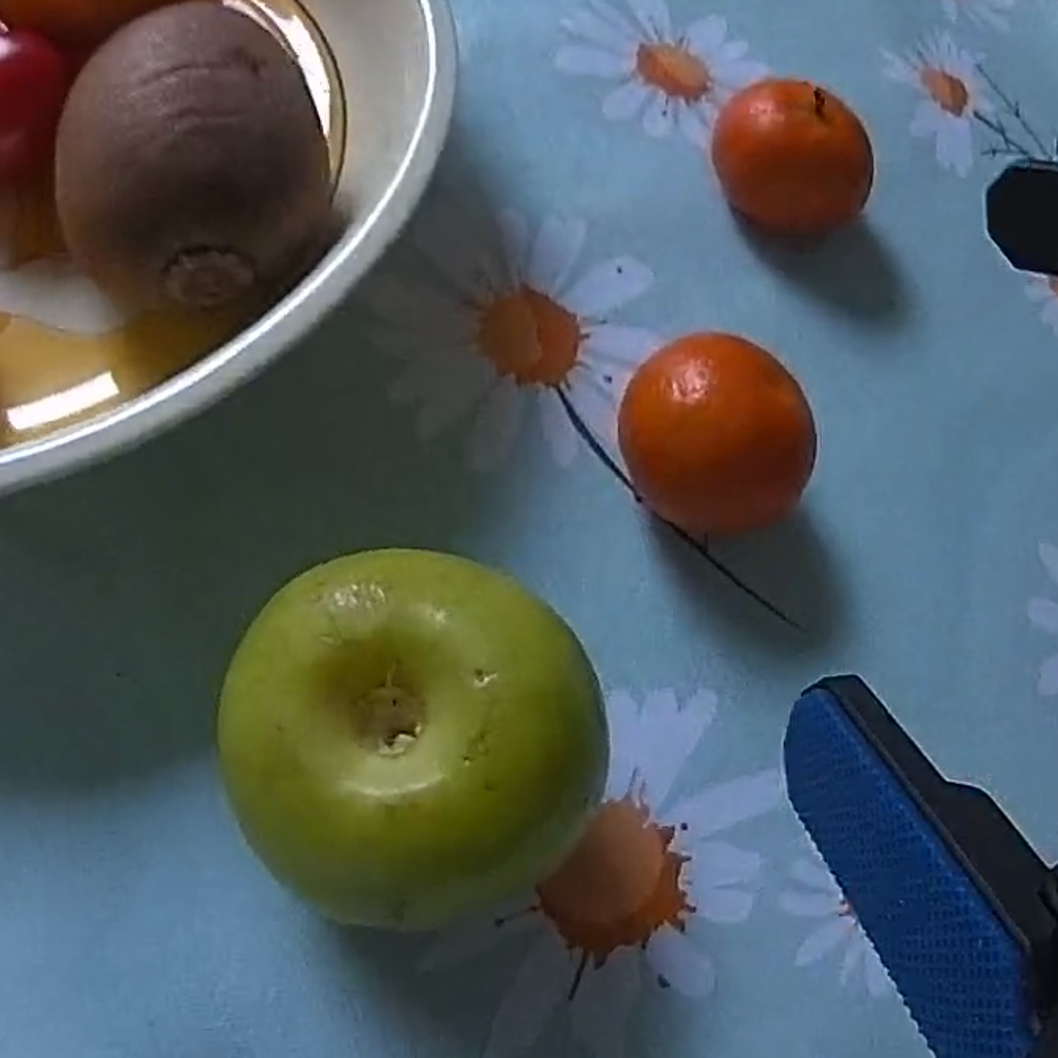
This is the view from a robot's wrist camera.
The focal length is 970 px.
Listing the kiwi and the green apple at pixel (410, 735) by position from left to right, someone accidentally reversed the order. Which ended up last, the green apple or the kiwi?
(A) the green apple (B) the kiwi
Answer: (B) the kiwi
Which side of the green apple, left or right from the camera's view, can a gripper come in from sideways with no risk of bumping the kiwi?
(A) right (B) left
Answer: (A) right
